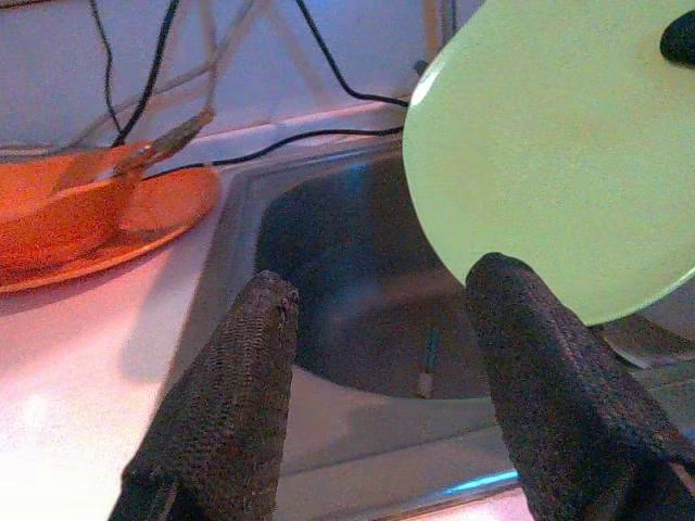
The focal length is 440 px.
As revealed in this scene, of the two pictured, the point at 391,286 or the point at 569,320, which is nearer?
the point at 569,320

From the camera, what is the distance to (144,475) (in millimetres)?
55

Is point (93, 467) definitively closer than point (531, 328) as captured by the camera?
No

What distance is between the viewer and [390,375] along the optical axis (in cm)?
43.7

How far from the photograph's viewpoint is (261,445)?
7.0 cm

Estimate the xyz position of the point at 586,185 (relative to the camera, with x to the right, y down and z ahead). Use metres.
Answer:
(0.119, -0.039, 0.221)

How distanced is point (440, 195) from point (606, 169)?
0.117m

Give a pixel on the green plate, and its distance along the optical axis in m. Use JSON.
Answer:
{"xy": [554, 163], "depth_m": 0.241}

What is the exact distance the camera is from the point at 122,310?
280mm

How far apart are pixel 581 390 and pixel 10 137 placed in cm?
61.4

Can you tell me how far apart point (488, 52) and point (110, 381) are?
30.8cm

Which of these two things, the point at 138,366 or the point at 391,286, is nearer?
the point at 138,366

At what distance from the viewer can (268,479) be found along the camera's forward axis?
0.074 metres

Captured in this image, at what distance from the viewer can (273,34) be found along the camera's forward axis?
0.485 meters

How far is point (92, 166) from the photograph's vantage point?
1.364 feet

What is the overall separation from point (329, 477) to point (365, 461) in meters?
0.014

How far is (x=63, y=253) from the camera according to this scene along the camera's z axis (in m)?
0.328

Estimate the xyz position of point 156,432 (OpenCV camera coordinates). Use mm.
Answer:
(-27, 24, 61)
